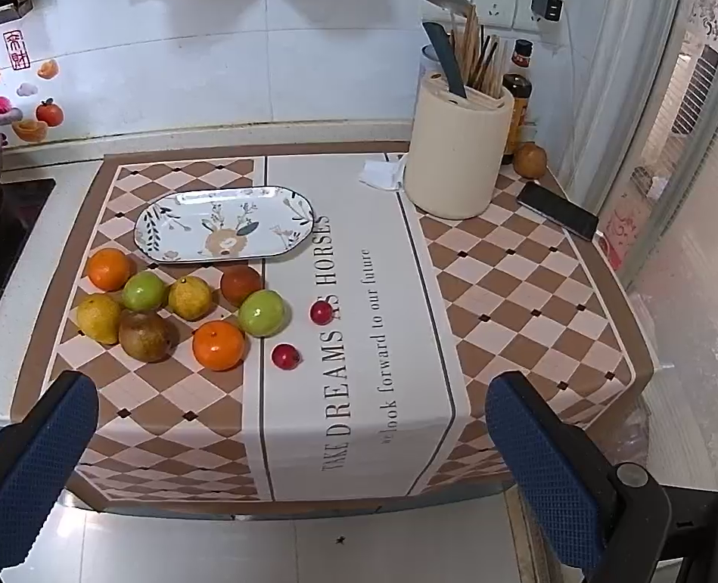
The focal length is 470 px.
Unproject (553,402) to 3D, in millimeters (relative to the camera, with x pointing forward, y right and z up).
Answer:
(560, 254, -147)

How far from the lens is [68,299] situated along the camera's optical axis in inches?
22.64

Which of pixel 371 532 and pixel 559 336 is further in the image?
pixel 371 532

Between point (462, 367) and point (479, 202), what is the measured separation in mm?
288

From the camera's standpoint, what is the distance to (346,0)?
0.648 m

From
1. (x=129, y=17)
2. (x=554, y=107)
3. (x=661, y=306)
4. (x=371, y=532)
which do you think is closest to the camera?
(x=129, y=17)

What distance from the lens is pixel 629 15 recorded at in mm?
584

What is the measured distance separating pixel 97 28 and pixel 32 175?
34.0 centimetres

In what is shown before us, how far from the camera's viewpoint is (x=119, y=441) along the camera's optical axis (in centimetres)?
48.8

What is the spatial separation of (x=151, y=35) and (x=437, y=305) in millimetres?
624

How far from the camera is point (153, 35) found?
63.3cm

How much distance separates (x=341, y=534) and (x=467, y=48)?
44.26 inches

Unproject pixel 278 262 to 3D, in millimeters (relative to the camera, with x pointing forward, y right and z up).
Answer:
(657, -115, 40)

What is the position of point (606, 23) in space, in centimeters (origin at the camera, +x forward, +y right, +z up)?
(62.9, 44.9, 43.8)

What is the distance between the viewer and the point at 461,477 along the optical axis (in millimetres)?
710

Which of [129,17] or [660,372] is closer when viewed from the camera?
[129,17]

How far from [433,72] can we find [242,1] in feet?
1.070

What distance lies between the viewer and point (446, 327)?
60.9 cm

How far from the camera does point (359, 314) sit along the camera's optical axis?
2.007 feet

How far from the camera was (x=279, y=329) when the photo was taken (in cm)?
58.7

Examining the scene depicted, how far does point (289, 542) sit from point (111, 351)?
0.807 metres

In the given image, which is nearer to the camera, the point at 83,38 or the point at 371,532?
the point at 83,38

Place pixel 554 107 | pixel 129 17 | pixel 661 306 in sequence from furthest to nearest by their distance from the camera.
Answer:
pixel 554 107 > pixel 661 306 > pixel 129 17
